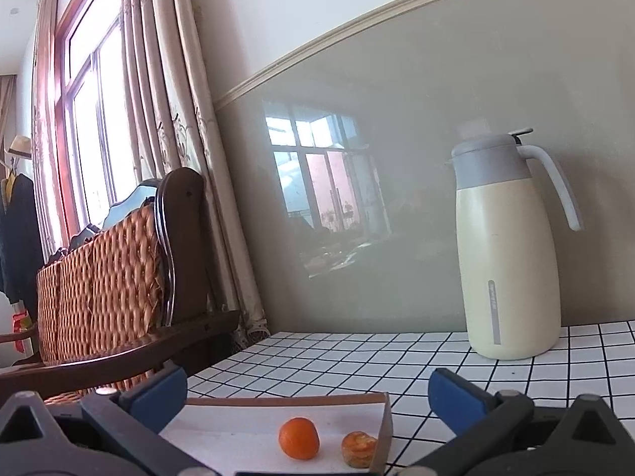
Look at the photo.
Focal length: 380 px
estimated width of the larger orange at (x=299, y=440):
4 cm
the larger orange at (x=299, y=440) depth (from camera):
31 cm
